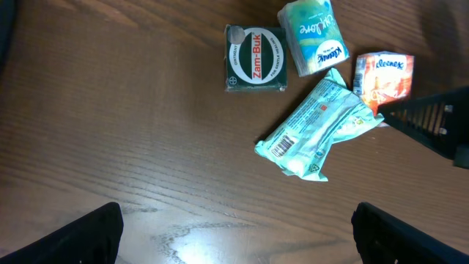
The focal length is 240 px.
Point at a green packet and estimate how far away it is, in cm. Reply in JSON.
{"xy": [256, 44], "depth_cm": 23.8}
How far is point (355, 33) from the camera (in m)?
0.279
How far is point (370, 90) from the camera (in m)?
0.256
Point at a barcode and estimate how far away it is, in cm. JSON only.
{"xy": [286, 144], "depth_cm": 24.4}
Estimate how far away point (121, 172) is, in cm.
24.7
